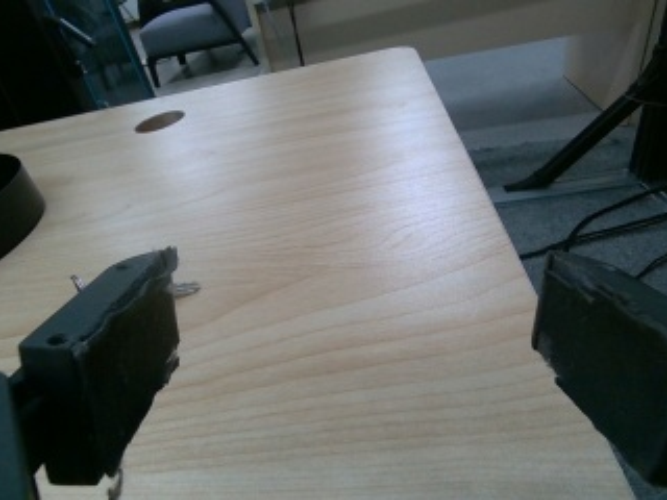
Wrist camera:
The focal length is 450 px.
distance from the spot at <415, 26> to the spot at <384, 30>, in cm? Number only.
8.6

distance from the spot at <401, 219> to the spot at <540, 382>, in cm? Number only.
10.4

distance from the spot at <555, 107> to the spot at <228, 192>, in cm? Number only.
176.2

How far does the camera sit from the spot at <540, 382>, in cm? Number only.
14.2

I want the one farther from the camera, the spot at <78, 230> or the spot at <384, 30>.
spot at <384, 30>

